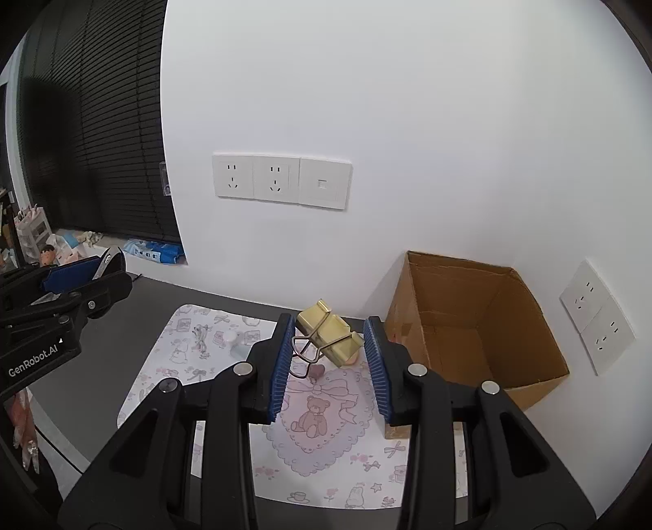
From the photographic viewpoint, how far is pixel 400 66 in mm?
282

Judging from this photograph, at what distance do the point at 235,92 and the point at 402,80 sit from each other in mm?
267

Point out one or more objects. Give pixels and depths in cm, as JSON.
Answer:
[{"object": "cardboard box", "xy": [473, 325], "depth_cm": 55.9}, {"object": "pale little bottle", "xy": [237, 343], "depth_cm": 51.1}, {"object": "gold binder clip", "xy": [328, 334], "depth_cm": 11.8}]

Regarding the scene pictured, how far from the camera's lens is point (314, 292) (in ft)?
1.87

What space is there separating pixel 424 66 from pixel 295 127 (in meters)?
0.23

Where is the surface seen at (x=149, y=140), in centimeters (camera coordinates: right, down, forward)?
(-40.8, -27.0, 42.2)

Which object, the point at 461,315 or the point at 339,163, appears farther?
the point at 461,315

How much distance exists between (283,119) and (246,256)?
301 mm

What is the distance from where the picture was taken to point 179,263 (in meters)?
0.58

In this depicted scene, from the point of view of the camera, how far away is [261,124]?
36.4 cm

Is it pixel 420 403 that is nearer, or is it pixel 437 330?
pixel 420 403

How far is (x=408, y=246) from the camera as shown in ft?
1.53

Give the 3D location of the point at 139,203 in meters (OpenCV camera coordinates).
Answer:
(-0.510, -0.147, 0.532)

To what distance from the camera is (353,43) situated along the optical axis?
0.884ft

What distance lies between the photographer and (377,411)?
0.41m

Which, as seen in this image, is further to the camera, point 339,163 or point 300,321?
point 339,163

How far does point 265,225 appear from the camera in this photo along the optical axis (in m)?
0.48

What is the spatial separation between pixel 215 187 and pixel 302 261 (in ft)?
0.77
